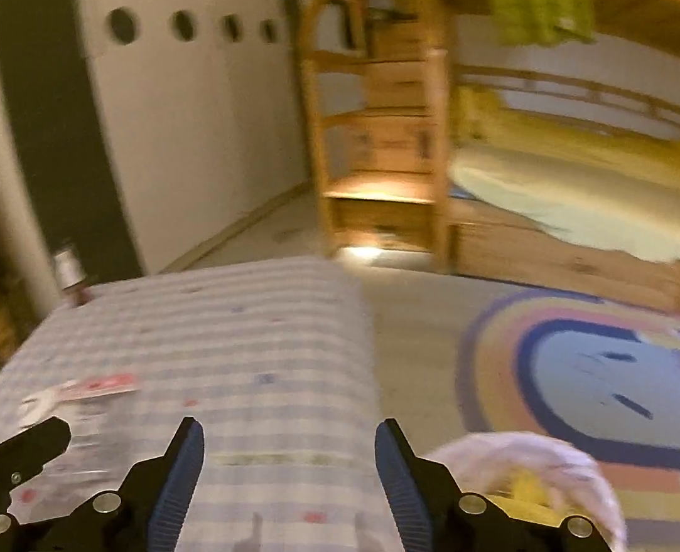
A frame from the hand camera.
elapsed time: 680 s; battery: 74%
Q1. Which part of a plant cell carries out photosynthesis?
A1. Photosynthesis takes place in the chloroplasts.

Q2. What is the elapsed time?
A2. The elapsed time is 680 s.

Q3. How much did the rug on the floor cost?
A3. I can't tell what the rug cost from a photo.

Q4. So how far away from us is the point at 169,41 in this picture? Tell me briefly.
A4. Around 133.4 cm.

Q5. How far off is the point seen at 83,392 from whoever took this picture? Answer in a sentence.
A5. I'd say 31.1 cm.

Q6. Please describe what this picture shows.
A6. A black two-fingered gripper is held over a checked cloth in a room with a wooden bunk bed, a colourful rug and a pale wall panel with round holes.

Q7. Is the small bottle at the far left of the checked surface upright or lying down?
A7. Standing upright

